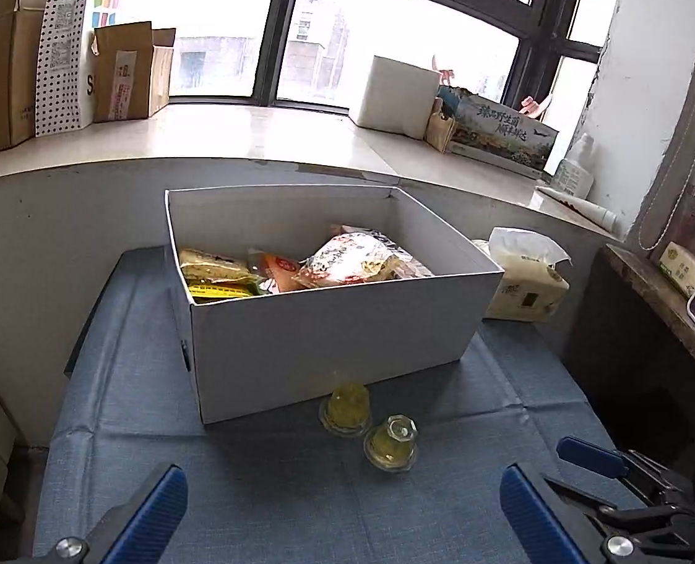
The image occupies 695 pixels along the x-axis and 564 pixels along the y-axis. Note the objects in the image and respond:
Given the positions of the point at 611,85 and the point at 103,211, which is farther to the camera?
the point at 611,85

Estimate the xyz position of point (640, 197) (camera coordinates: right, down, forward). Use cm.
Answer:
(62.5, -22.0, 63.6)

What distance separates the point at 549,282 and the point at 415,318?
277mm

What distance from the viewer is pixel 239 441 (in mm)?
274

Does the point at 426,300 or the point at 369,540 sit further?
the point at 426,300

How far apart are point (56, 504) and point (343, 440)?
0.243 m

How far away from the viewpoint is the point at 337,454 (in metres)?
0.283

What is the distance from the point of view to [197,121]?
0.649 meters

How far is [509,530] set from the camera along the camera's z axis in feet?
0.798

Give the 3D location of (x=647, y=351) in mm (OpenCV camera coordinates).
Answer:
(998, 174, 965)

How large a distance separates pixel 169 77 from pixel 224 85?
15.8 centimetres

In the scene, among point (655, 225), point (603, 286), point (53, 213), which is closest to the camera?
point (53, 213)

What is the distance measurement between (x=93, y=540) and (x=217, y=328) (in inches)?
7.05

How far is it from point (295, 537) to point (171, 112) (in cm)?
84.4

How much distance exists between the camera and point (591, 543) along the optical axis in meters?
0.057

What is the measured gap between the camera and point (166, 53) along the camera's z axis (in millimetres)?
693

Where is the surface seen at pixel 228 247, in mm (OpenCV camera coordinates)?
(-136, -43, 425)

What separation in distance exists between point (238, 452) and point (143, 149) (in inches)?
16.71

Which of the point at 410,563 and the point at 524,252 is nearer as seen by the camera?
the point at 410,563

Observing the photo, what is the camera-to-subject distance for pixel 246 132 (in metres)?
0.603

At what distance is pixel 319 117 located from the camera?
2.820 ft

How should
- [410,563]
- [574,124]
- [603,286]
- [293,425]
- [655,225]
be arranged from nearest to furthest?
[410,563]
[293,425]
[655,225]
[603,286]
[574,124]

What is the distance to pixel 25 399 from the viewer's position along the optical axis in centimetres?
56.1
